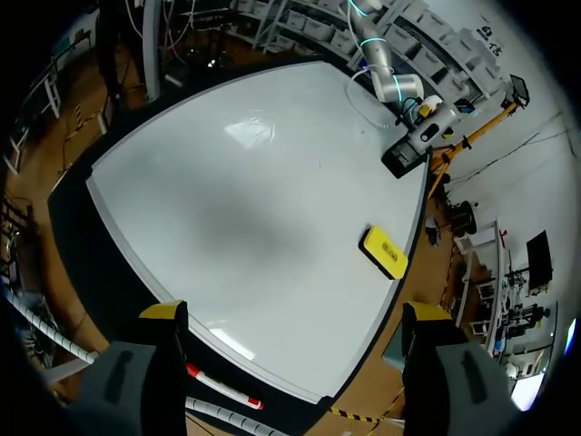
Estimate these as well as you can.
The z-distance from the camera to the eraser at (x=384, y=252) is 31.3 cm.
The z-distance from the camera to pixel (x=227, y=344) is 20.3 cm.
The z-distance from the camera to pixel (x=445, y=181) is 164.0 cm.
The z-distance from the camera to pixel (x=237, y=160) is 29.7 cm.
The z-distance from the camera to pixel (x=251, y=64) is 41.9 cm.
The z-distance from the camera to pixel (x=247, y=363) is 20.2 cm.
